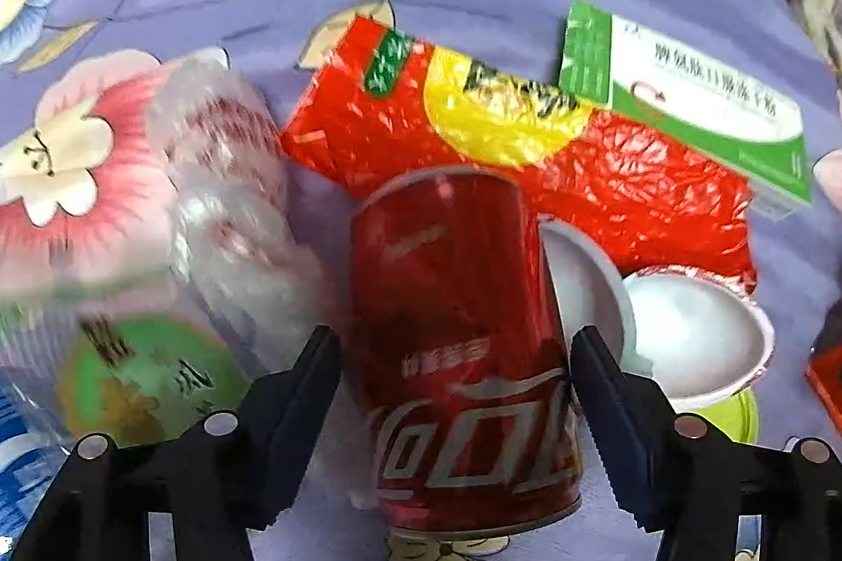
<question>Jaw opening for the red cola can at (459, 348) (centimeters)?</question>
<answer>Probably around 5.1 cm.</answer>
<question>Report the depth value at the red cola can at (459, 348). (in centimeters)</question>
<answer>9.9 cm, roughly.</answer>
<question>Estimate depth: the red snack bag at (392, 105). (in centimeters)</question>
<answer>Maybe 17.8 cm.</answer>
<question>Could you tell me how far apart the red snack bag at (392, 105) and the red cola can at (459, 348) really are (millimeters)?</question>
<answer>Looks like 111 mm.</answer>
